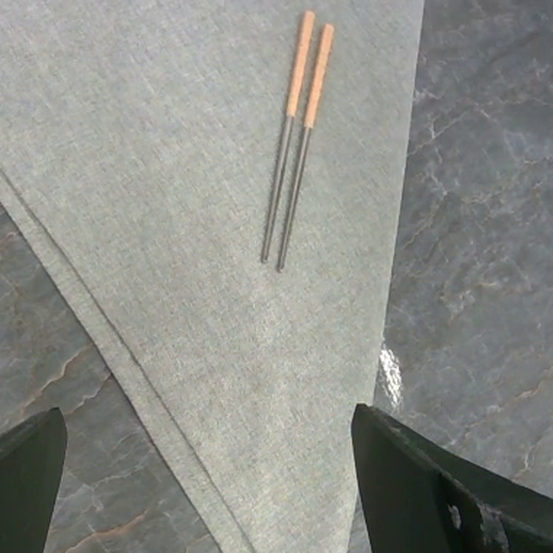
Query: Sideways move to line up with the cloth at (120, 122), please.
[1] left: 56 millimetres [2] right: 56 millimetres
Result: [1] left: 56 millimetres
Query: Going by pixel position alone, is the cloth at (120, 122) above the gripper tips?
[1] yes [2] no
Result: [1] yes
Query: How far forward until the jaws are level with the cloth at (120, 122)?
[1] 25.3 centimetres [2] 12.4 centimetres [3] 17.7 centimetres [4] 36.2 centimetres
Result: [1] 25.3 centimetres
